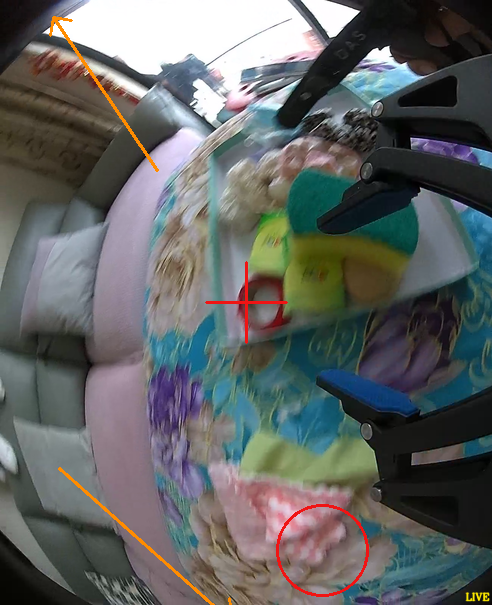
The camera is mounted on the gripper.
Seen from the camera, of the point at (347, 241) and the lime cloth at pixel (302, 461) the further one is the lime cloth at pixel (302, 461).
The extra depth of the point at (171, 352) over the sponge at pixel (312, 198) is 15.5 cm.
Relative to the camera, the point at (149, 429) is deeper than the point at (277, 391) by 11.6 cm.
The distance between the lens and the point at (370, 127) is 16.9 cm.
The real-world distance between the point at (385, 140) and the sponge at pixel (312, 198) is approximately 9.1 cm.
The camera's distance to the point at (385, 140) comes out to 6.3 cm.
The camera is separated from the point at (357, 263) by 17.1 cm.
